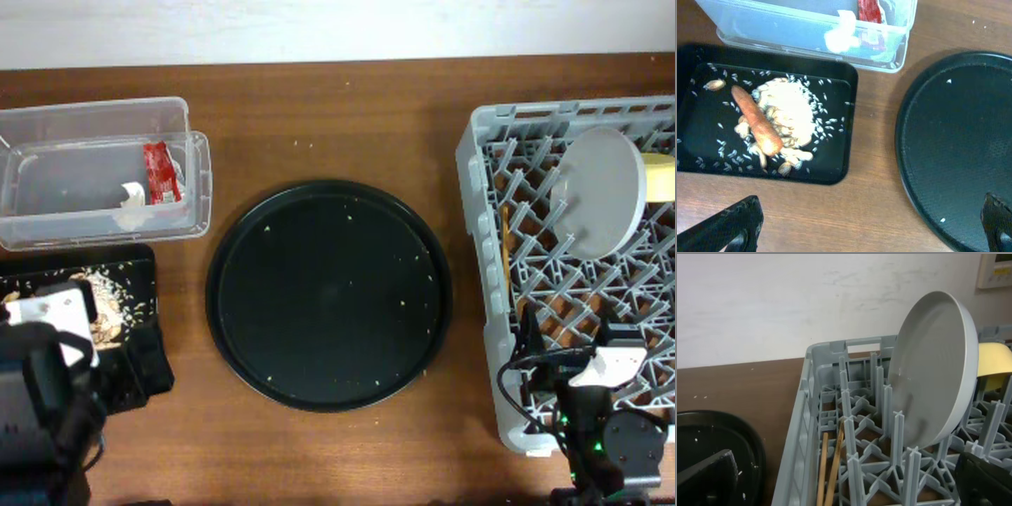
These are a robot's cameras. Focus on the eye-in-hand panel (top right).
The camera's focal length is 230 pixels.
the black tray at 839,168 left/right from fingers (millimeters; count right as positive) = -50
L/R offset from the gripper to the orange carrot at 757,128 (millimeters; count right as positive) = -158
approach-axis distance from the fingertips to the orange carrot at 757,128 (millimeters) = 204
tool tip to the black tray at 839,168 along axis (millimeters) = 205
